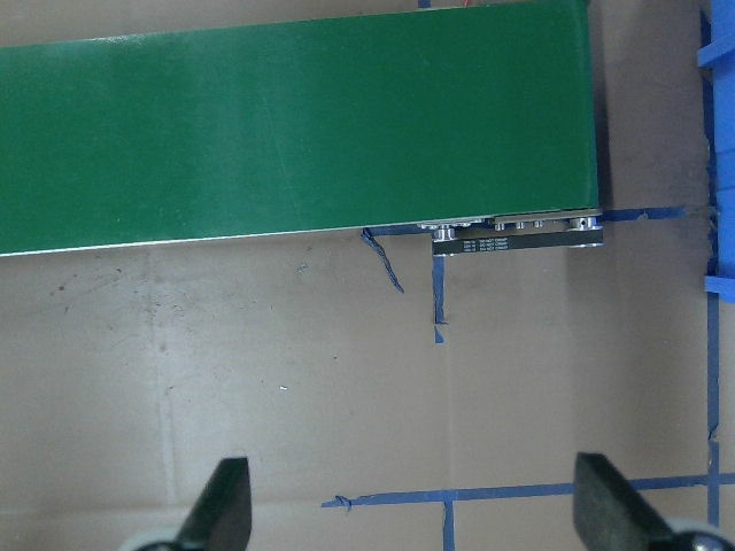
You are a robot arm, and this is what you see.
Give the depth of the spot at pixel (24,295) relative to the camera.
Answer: Close to 0.466 meters.
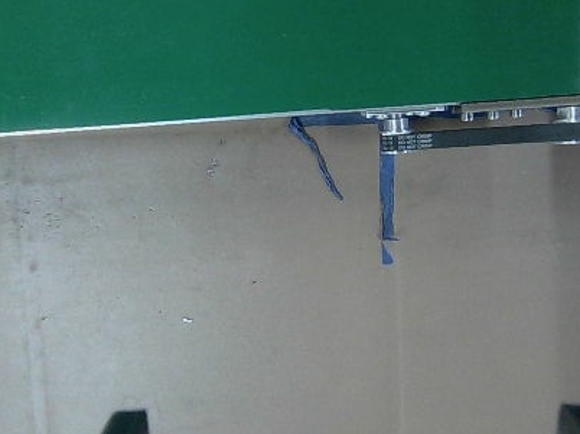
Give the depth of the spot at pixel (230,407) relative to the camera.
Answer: Close to 0.475 meters.
